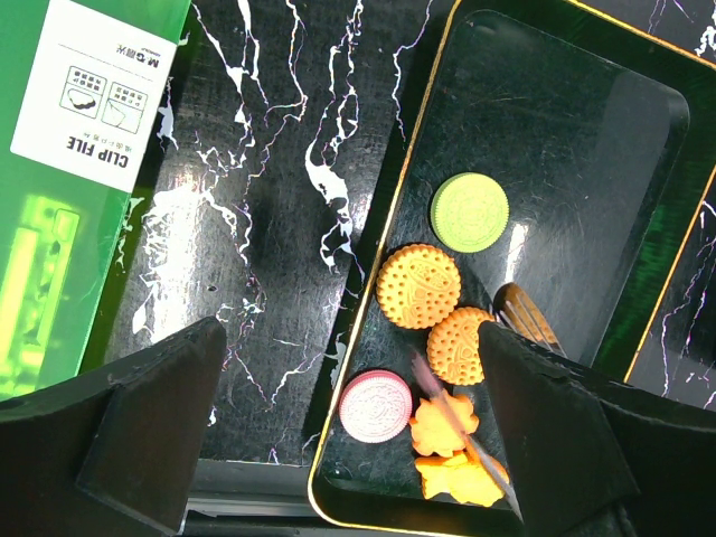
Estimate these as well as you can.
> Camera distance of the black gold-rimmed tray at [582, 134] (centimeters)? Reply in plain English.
The distance between the lens and the black gold-rimmed tray at [582, 134] is 25.5 centimeters.
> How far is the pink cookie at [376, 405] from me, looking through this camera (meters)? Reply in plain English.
Along the camera's viewing axis, the pink cookie at [376, 405] is 0.259 meters out.
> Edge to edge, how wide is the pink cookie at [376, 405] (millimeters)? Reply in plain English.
A gripper closing on the pink cookie at [376, 405] needs an opening of about 45 millimeters.
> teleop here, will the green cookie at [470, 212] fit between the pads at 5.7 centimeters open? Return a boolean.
true
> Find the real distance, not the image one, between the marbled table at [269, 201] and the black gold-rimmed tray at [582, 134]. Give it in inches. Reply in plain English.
The direct distance between the marbled table at [269, 201] and the black gold-rimmed tray at [582, 134] works out to 7.3 inches.
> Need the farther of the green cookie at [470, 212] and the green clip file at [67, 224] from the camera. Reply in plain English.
Between the green clip file at [67, 224] and the green cookie at [470, 212], the one that lies farther from the camera is the green cookie.
